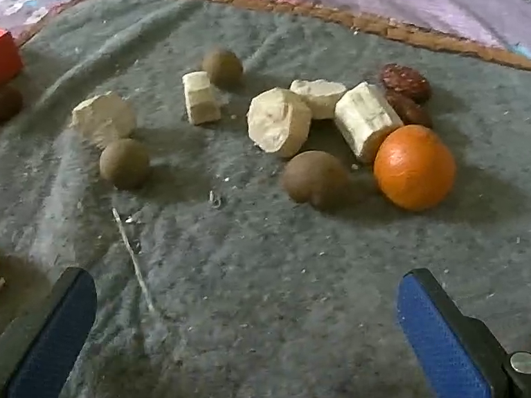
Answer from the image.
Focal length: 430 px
Prompt: From the camera's view, would pushing the orange located at [415, 166] on its right side make it slide toward the brown round fruit located at [314, 179]?
Response: yes

Prompt: Is the list [the brown round fruit located at [314, 179], the orange located at [415, 166]] already sorted by image x from smallest to largest, with x growing rightward?
Response: yes

